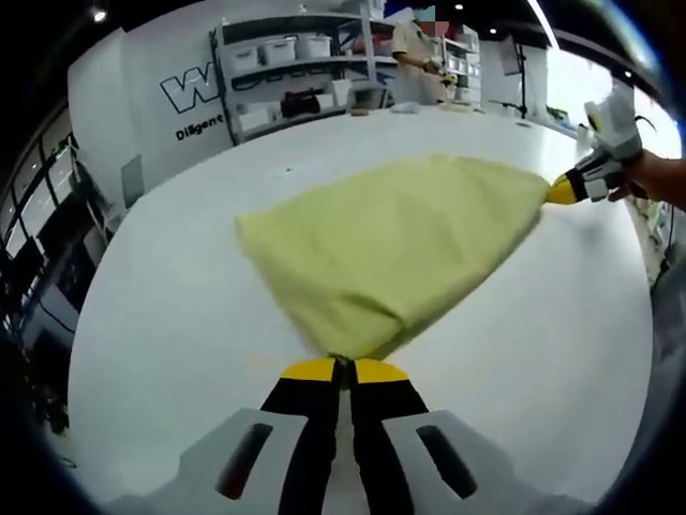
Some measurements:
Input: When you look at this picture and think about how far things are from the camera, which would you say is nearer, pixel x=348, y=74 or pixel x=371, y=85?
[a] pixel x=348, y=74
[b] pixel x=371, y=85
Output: b
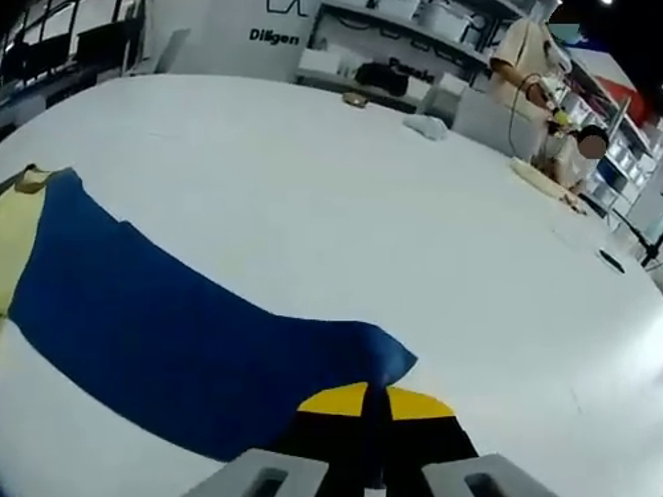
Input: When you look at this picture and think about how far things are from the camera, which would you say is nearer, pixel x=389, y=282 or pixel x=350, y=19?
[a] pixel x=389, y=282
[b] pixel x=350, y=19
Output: a
